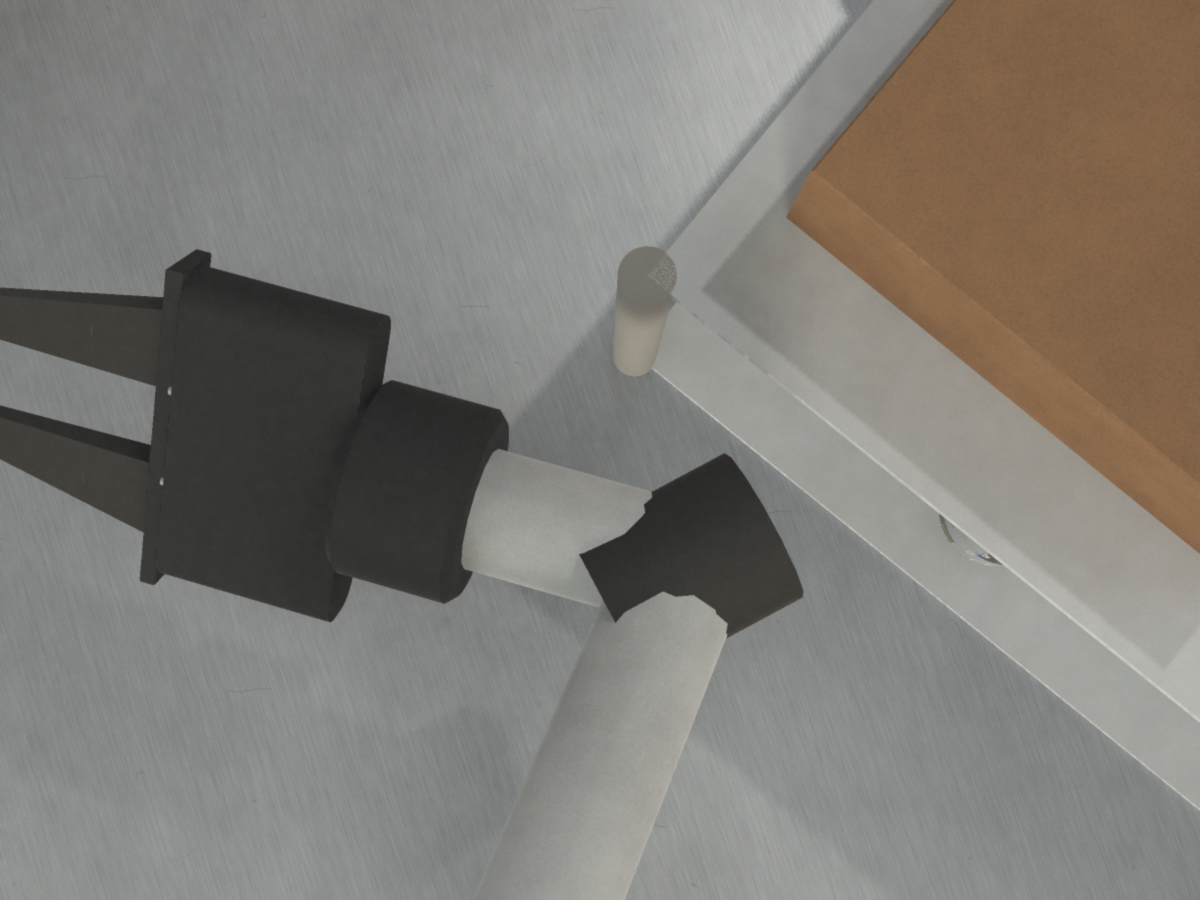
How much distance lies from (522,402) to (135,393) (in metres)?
0.185

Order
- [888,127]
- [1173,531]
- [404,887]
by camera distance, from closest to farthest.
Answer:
1. [888,127]
2. [1173,531]
3. [404,887]

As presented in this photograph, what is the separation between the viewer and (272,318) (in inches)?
19.41

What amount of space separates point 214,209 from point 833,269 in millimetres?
341

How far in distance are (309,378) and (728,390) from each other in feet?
0.956

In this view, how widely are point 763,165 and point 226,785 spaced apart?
0.391 metres

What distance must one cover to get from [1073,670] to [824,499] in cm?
14.1

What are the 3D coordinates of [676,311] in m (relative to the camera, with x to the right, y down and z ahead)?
(0.036, -0.066, 0.749)

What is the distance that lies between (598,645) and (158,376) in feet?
0.550

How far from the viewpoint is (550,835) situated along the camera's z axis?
1.475 feet

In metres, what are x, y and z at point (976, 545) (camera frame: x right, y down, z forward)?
(0.166, 0.042, 0.691)

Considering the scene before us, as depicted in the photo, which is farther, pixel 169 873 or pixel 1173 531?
pixel 169 873

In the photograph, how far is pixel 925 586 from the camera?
0.738 m

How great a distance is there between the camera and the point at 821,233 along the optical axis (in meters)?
0.540

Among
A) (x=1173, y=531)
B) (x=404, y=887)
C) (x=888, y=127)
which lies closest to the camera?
(x=888, y=127)

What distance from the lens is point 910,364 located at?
1.808 feet

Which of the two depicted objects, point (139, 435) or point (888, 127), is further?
point (139, 435)

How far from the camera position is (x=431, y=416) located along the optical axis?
19.63 inches

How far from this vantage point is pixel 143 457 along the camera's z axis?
532 mm

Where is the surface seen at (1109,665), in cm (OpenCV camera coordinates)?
(23.9, 10.1, 73.5)

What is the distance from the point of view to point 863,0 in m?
0.766

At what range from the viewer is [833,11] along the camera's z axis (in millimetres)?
766

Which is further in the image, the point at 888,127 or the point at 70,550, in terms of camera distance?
the point at 70,550
